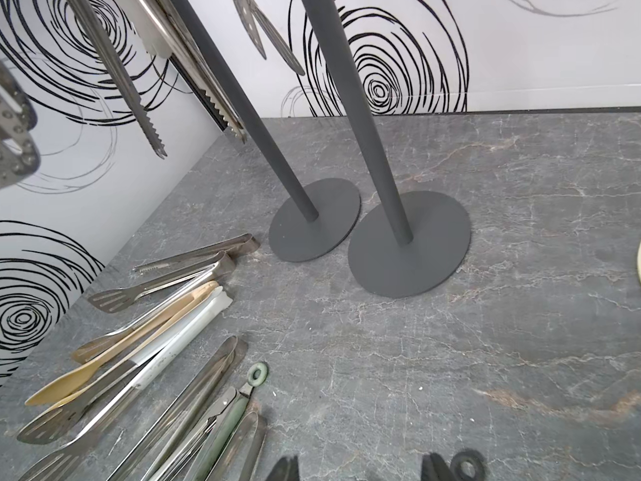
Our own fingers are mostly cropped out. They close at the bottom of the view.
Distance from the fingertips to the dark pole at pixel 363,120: 9 inches.
